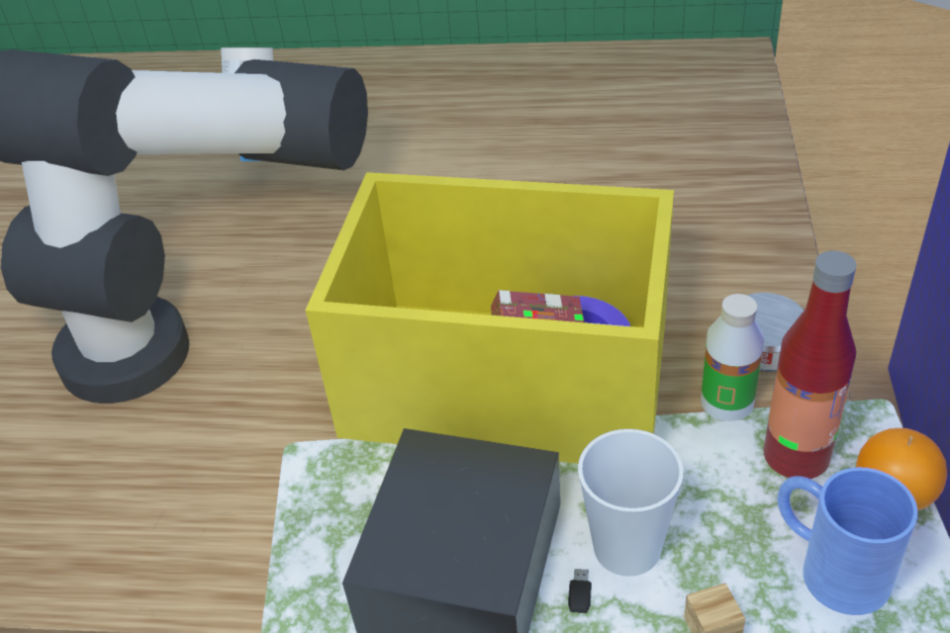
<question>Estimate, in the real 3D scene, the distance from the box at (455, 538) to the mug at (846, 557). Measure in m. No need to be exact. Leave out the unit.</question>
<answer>0.30</answer>
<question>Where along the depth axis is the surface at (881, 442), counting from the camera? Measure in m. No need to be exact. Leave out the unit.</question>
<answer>0.91</answer>
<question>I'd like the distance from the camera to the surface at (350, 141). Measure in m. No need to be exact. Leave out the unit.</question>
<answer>1.12</answer>
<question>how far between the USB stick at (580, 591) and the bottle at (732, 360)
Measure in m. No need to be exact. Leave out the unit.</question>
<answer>0.25</answer>
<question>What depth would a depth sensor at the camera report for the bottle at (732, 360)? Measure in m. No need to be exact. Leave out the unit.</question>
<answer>0.97</answer>
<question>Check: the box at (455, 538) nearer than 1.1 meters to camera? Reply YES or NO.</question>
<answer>YES</answer>
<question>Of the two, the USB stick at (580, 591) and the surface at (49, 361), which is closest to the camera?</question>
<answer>USB stick at (580, 591)</answer>
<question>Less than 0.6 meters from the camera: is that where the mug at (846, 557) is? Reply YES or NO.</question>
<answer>NO</answer>
